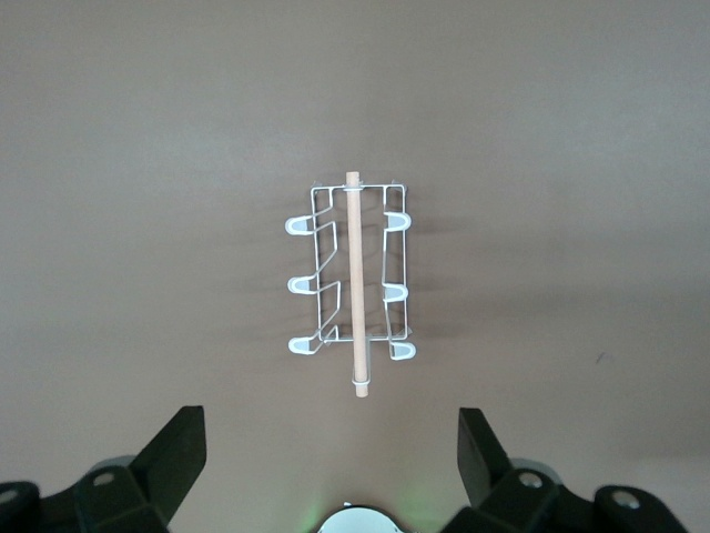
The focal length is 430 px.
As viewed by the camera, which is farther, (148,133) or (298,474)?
(298,474)

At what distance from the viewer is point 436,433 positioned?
68.5cm

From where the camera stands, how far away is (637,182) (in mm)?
604

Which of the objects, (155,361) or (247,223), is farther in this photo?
(155,361)

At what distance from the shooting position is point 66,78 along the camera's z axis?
1.982 feet

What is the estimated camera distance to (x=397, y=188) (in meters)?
0.613

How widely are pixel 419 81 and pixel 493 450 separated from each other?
56.6 cm

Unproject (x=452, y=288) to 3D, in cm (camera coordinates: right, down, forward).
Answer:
(13.9, 2.5, 64.1)

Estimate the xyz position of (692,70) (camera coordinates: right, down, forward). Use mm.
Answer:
(450, -270, 576)

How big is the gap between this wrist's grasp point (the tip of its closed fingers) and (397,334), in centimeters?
49.4

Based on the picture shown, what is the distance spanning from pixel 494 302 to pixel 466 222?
0.419ft

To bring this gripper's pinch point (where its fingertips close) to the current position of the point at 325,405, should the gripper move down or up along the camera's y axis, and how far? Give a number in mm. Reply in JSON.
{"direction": "down", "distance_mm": 151}

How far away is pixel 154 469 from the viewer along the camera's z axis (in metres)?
0.115

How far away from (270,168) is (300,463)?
472mm

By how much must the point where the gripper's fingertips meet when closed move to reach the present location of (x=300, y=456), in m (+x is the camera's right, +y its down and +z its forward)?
(-0.085, 0.241, 0.536)

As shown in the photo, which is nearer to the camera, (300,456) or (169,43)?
(169,43)

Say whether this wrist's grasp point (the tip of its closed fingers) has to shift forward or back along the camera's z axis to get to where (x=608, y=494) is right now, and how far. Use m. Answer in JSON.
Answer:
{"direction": "back", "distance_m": 0.066}

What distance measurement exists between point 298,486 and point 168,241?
0.449 meters

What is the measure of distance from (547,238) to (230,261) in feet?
1.538

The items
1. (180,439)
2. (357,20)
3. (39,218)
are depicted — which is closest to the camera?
(180,439)

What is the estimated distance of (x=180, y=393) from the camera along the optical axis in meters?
0.687

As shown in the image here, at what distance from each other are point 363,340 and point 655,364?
0.487 meters

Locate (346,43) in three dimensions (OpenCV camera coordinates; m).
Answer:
(-0.016, -0.311, 0.585)

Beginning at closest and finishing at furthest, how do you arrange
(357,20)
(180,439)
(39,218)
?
(180,439) → (357,20) → (39,218)

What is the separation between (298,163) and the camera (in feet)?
2.021

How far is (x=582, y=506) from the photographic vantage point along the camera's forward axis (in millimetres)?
103

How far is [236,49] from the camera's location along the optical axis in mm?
591
